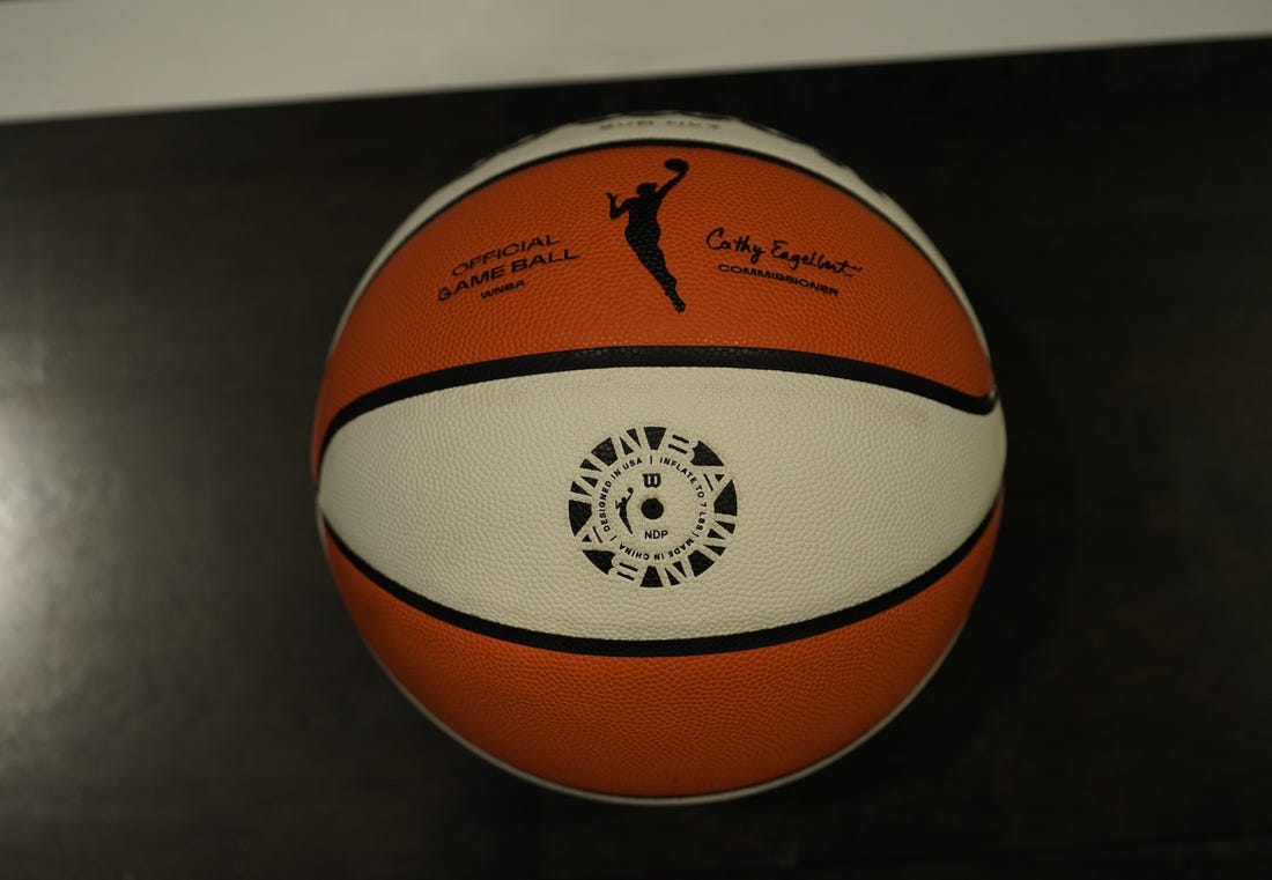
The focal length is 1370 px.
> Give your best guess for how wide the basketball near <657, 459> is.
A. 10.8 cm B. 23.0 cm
B
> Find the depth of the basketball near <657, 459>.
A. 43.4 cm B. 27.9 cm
A
